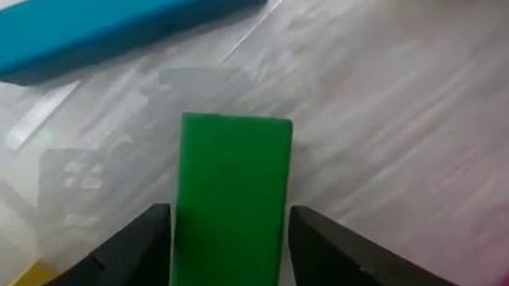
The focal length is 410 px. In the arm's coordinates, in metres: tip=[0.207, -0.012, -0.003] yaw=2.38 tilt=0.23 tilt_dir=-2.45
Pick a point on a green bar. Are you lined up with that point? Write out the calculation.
Green bar: at (230, 225)
Going straight down, the gripper lands at: (234, 218)
Offset right in the picture ≈ -0.003 m
Offset up in the picture ≈ 0.004 m
Picture right, in the arm's axes = (cos(yaw), sin(yaw)) = (cos(2.38), sin(2.38)) = (-0.724, 0.690)
Picture up, in the arm's axes = (-sin(yaw), cos(yaw)) = (-0.690, -0.724)
Move = offset right × picture right + offset up × picture up = -0.003 × (-0.724, 0.690) + 0.004 × (-0.690, -0.724) = (-0.001, -0.005) m
New position = tip + move = (0.207, -0.012) + (-0.001, -0.005) = (0.206, -0.017) m
Length of the move = √((-0.001)² + (-0.005)²) = 0.005 m
Lined up (within 0.02 m)? 0.005 < 0.02, so yes
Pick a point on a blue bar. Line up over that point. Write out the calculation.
Blue bar: at (126, 3)
Going straight down, the gripper lands at: (234, 218)
Offset right in the picture ≈ -0.026 m
Offset up in the picture ≈ 0.052 m
Picture right, in the arm's axes = (cos(yaw), sin(yaw)) = (cos(2.38), sin(2.38)) = (-0.724, 0.690)
Picture up, in the arm's axes = (-sin(yaw), cos(yaw)) = (-0.690, -0.724)
Move = offset right × picture right + offset up × picture up = -0.026 × (-0.724, 0.690) + 0.052 × (-0.690, -0.724) = (-0.017, -0.056) m
New position = tip + move = (0.207, -0.012) + (-0.017, -0.056) = (0.190, -0.068) m
Length of the move = √((-0.017)² + (-0.056)²) = 0.059 m
Lined up to begin with (within 0.02 m)? 0.059 ≥ 0.02, so no
